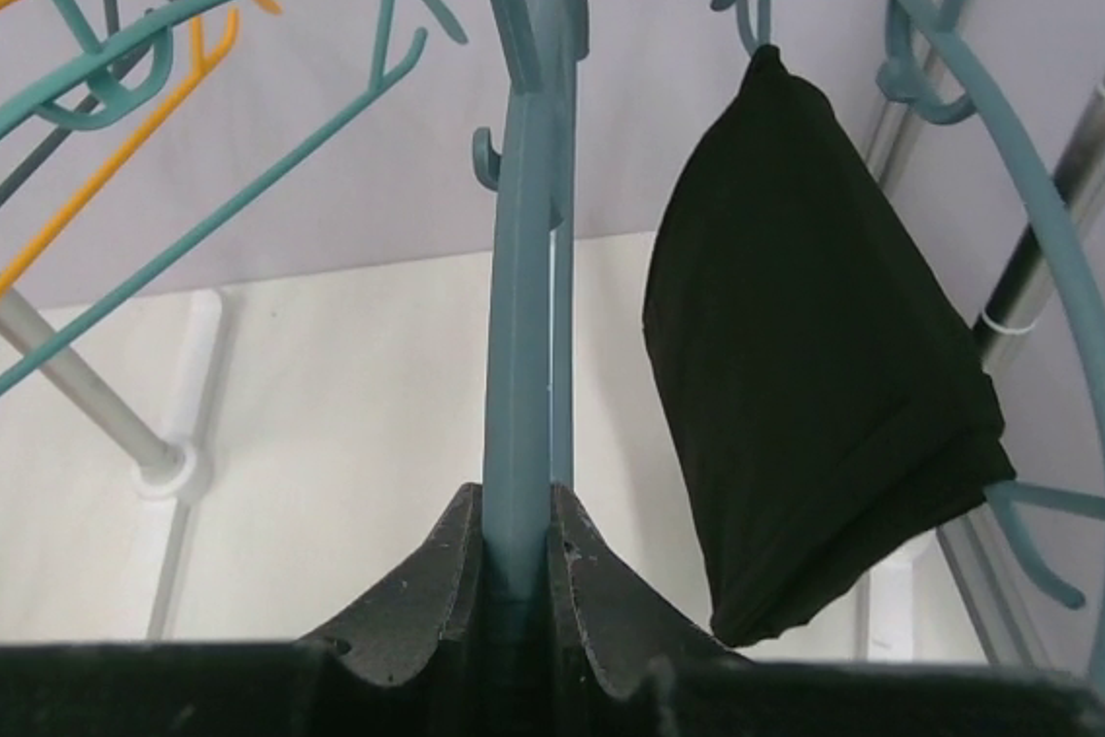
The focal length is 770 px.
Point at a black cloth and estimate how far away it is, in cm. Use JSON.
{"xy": [831, 401], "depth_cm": 31.2}
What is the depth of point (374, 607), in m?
0.088
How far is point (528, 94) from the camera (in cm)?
15.6
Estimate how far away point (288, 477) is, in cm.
62.2
